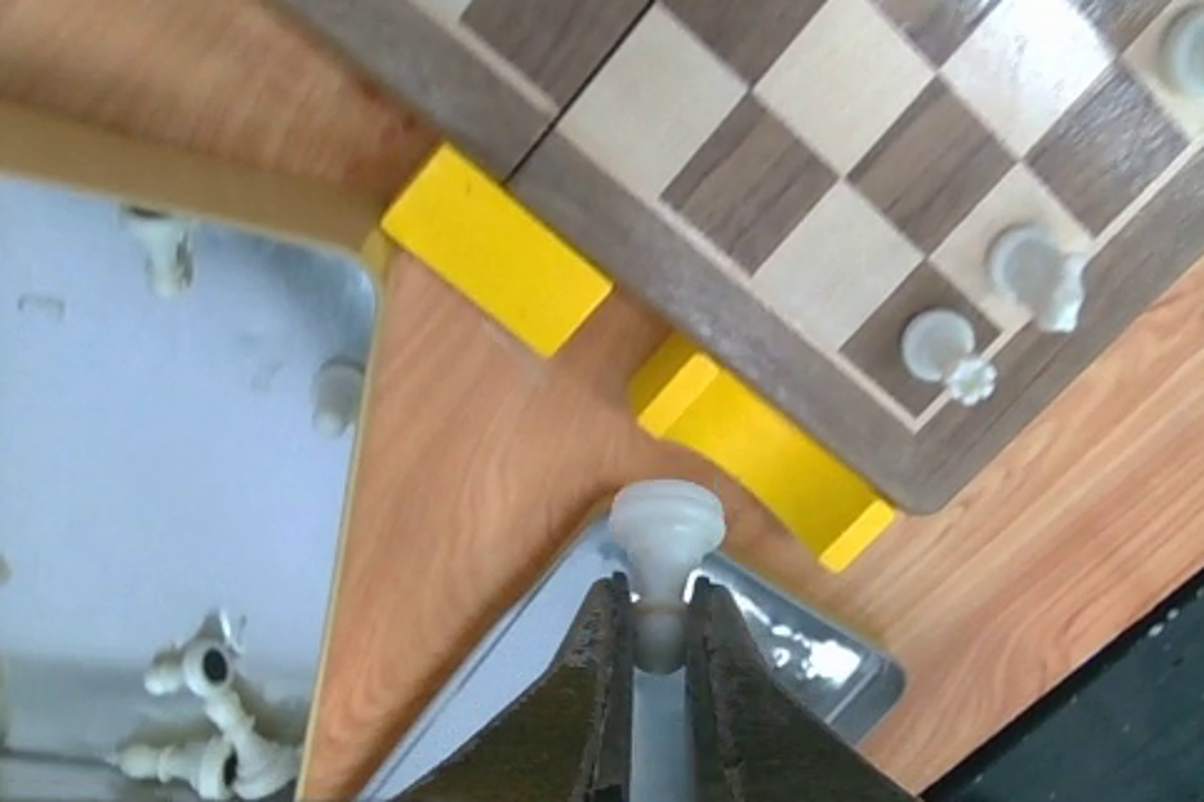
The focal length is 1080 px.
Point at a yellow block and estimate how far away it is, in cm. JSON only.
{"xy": [458, 223], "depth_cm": 24.3}
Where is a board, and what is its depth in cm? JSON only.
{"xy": [790, 68], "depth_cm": 23.6}
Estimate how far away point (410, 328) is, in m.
0.279
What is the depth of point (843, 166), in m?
0.248
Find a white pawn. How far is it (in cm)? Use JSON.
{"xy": [937, 343], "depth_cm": 26.4}
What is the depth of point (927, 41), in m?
0.238
